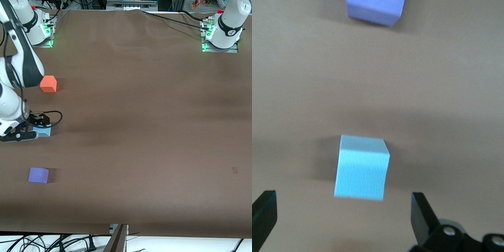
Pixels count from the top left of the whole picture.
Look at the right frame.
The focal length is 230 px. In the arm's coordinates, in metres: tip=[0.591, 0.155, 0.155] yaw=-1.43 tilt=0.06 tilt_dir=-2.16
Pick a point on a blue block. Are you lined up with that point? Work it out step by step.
Blue block: pixel (361, 168)
Spot straight below the gripper: (347, 152)
Error right in the picture ≈ 0.016 m
Error up in the picture ≈ -0.020 m
Picture right, in the arm's axes = (cos(yaw), sin(yaw)) = (cos(-1.43), sin(-1.43)) = (0.140, -0.990)
Picture up, in the arm's axes = (-sin(yaw), cos(yaw)) = (0.990, 0.140)
Move = error right × picture right + error up × picture up = 0.016 × (0.140, -0.990) + (-0.020) × (0.990, 0.140) = (-0.018, -0.019) m
Target = tip + move = (0.591, 0.155) + (-0.018, -0.019) = (0.573, 0.136) m
Distance to move = √((-0.018)² + (-0.019)²) = 0.026 m
Lined up (within 0.02 m)? 0.026 ≥ 0.02, so no
